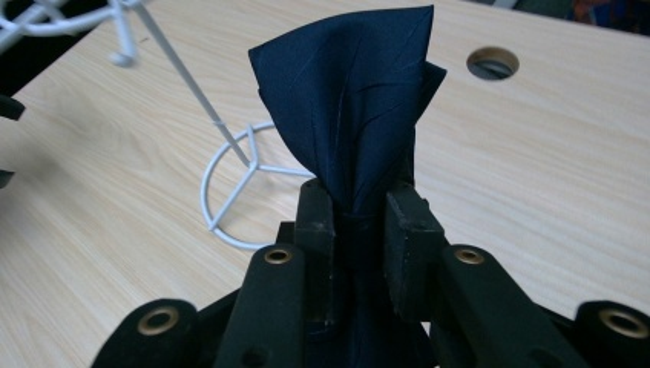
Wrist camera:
Q1. Where along the depth axis is the dark blue cloth at column 348, row 108, counting from the camera?
1: 9 centimeters 2: 5 centimeters
A1. 1

Q2. Depth to pixel column 77, row 335, please.
1: 45 centimeters 2: 28 centimeters
A2. 2

Q3. Which is the more distant of pixel column 118, row 282 and pixel column 103, row 180?
1: pixel column 118, row 282 2: pixel column 103, row 180
A3. 2

